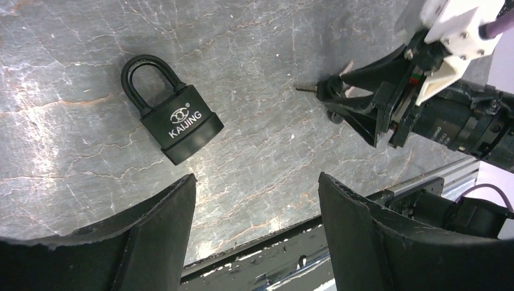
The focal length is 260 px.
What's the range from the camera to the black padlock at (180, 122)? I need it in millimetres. 218mm.
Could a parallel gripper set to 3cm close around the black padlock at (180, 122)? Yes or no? No.
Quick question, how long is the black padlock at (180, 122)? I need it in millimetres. 87mm.
